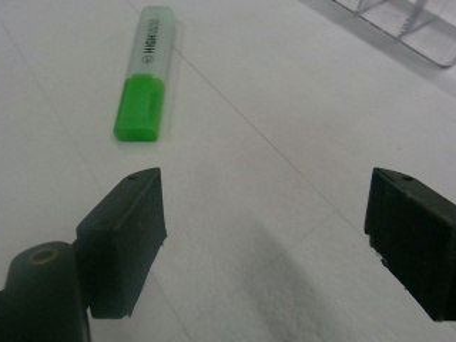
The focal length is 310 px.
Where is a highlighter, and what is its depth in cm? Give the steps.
Position in the image: (140, 109)
Endpoints: (129, 71), (165, 77)
Apparent size = √((165 − 129)² + (77 − 71)²) = 36 px
Actual size ≈ 2.2 cm
Distance from the camera = focal length × actual size ÷ apparent size = 310 × 2.2 ÷ 36 = 18.9 cm
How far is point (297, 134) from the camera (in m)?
0.187
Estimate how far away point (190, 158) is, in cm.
17.4
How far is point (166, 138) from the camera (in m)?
0.181
